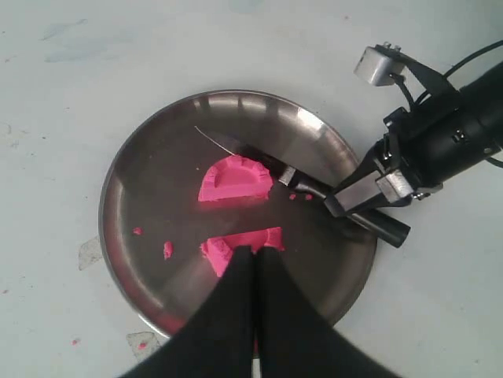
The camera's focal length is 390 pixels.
Query: Is 4 in more than the distance from the fingertips to the knife located at (388, 228)?
Result: Nope
Query: Would the plate located at (158, 169) remain out ahead of the end effector after it moves 20 in forward?
Result: Nope
Query: For alignment with the plate located at (158, 169), what lateral step should the arm take? Report lengths in inches.
Result: left: 3.7
